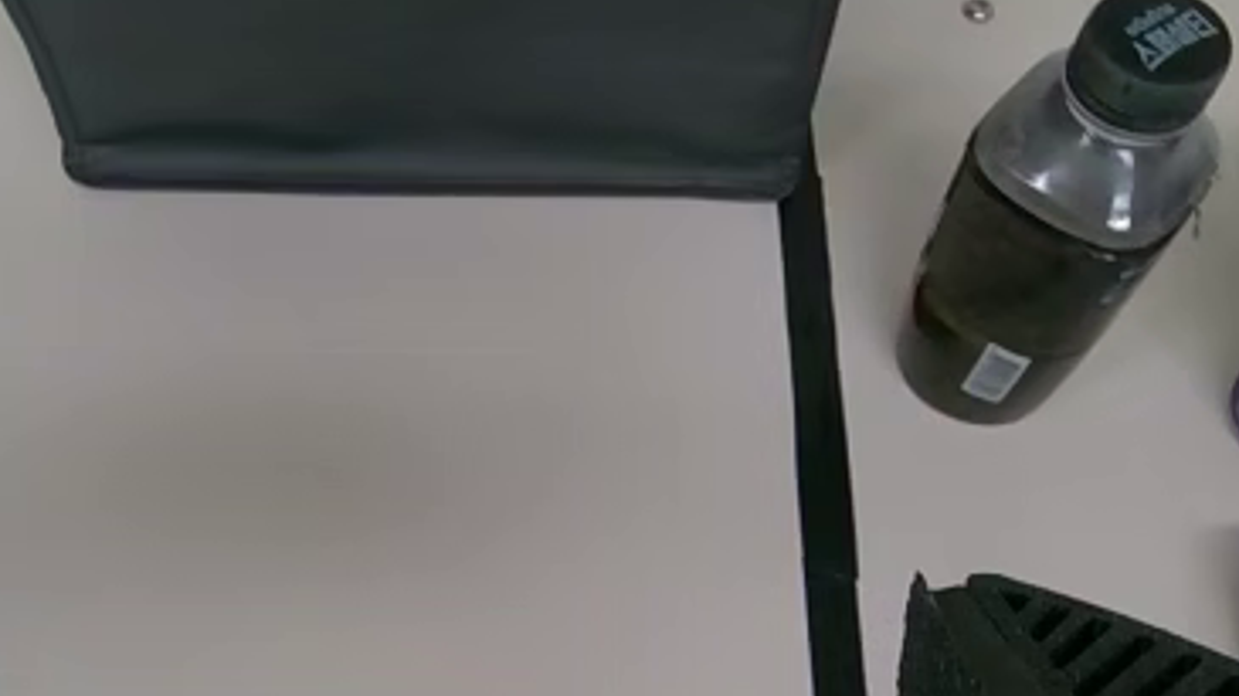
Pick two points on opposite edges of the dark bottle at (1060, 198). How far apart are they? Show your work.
True size: about 6.6 cm
Edges: (976, 134), (1149, 265)
Size in the image = sqrt((1149 - 976)^2 + (265 - 134)^2) = 217 px
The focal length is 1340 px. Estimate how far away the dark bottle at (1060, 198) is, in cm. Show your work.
Distance from the camera = focal length * true size / size in the image = 1340 * 6.6 / 217 = 40.8 cm
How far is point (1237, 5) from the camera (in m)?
0.59
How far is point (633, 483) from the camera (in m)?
0.49
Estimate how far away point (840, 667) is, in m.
0.46
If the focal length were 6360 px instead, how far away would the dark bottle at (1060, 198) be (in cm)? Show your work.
Distance from the camera = focal length * true size / size in the image = 6360 * 6.6 / 217 = 193.4 cm
